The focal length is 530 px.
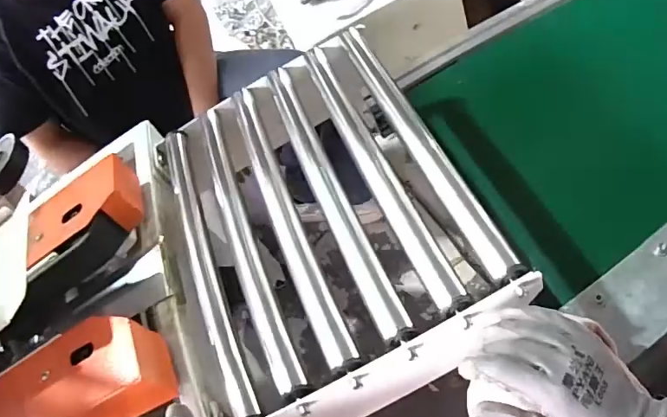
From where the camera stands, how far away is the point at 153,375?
491mm

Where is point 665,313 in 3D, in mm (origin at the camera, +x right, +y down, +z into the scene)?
(345, 120, 479)

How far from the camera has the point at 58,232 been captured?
0.572 meters

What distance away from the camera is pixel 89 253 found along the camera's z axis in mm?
612

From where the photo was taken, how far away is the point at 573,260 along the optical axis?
0.576 meters

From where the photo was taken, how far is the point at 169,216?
651 millimetres

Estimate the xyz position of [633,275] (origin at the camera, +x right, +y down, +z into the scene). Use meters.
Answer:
(0.326, 0.079, 0.518)

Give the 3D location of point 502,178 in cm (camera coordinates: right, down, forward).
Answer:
(21.2, -3.7, 64.8)

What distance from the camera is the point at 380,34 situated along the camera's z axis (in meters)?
1.123

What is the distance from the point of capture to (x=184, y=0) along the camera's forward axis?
2.877 feet

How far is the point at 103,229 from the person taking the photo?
609 mm

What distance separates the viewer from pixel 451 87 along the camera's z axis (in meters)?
0.810
